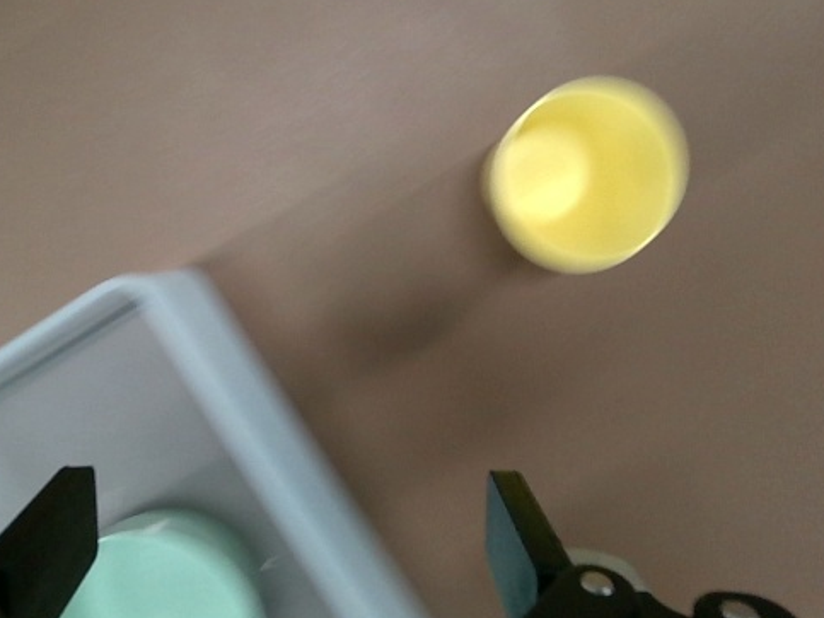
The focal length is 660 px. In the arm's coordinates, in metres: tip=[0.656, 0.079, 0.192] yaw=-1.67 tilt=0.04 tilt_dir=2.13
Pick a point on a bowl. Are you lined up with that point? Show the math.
Bowl: pixel (152, 583)
Where the gripper would land: (329, 302)
Error right in the picture ≈ -0.096 m
Error up in the picture ≈ -0.142 m
Picture right, in the arm's axes = (cos(yaw), sin(yaw)) = (cos(-1.67), sin(-1.67)) = (-0.099, -0.995)
Picture up, in the arm's axes = (-sin(yaw), cos(yaw)) = (0.995, -0.099)
Move = error right × picture right + error up × picture up = -0.096 × (-0.099, -0.995) + (-0.142) × (0.995, -0.099) = (-0.132, 0.110) m
Target = tip + move = (0.656, 0.079) + (-0.132, 0.110) = (0.524, 0.189) m
Length of the move = √((-0.132)² + 0.110²) = 0.172 m
Lined up (within 0.02 m)? 0.172 ≥ 0.02, so no
